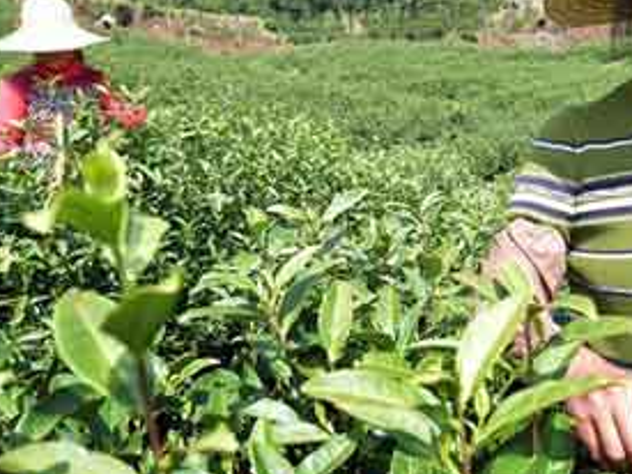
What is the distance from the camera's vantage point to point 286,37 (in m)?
49.0

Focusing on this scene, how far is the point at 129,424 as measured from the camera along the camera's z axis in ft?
3.56

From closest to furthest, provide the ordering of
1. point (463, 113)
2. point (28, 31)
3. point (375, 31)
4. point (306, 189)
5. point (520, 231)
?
point (520, 231) → point (306, 189) → point (28, 31) → point (463, 113) → point (375, 31)

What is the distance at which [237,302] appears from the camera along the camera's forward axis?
1207 mm

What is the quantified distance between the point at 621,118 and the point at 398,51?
1199 inches

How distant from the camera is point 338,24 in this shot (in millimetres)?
53054

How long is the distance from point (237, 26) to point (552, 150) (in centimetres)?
5112

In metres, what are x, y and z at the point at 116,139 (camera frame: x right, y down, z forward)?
(-0.53, -0.27, 2.10)

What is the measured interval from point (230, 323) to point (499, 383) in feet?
2.88

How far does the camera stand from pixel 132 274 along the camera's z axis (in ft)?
1.91

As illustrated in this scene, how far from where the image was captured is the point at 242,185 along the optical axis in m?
3.14

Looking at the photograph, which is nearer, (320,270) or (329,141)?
(320,270)

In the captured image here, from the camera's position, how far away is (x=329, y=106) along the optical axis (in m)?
17.0

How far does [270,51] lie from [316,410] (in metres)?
38.9

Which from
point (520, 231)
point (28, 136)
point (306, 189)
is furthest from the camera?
point (306, 189)

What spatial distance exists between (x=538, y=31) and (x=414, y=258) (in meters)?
41.7

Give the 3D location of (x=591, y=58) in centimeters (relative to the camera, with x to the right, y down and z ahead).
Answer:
(954, -615, 2521)

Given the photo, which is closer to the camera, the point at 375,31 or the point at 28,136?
the point at 28,136

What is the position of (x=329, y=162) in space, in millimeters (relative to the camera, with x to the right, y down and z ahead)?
(94, -444, 4474)

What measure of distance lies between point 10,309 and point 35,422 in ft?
3.09

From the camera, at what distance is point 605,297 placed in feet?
4.91

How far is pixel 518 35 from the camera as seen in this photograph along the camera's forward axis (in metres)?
41.4
